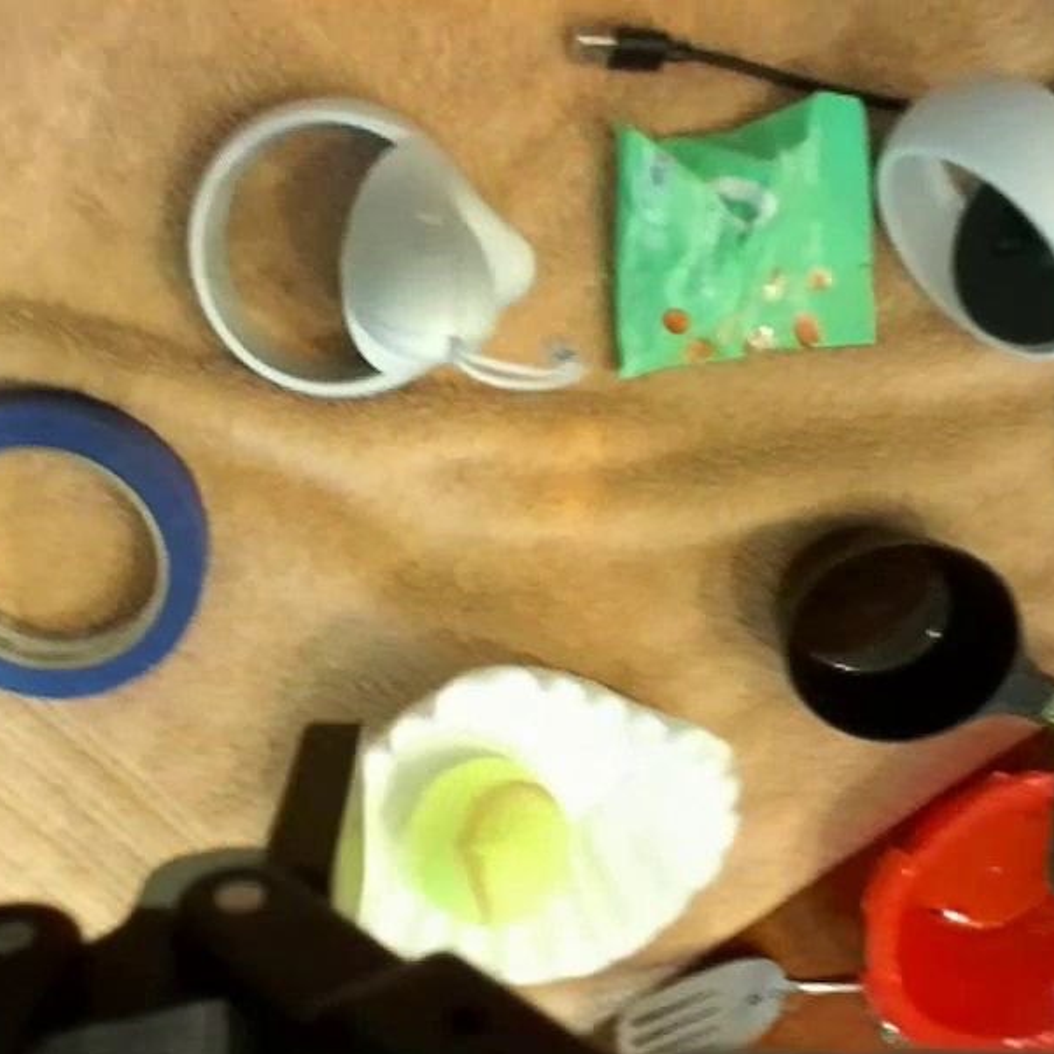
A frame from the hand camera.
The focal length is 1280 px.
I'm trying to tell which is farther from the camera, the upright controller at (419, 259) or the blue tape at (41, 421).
the blue tape
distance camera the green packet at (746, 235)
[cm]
roughly 41.6 centimetres
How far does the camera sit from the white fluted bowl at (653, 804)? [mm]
roughly 499 millimetres
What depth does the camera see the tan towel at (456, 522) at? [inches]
roughly 18.5 inches
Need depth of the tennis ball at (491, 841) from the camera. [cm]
roughly 47.7 centimetres
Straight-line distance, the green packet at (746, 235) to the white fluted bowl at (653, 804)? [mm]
roughly 213 millimetres
